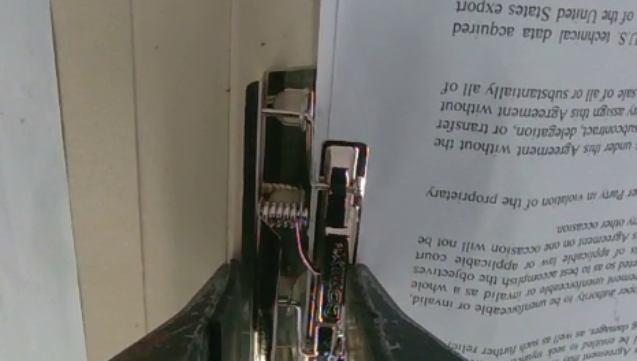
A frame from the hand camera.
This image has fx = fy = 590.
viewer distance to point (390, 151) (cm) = 14.1
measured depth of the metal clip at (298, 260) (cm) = 14.1
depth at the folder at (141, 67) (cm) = 12.7
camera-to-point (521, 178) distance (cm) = 14.7
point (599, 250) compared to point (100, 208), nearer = point (100, 208)
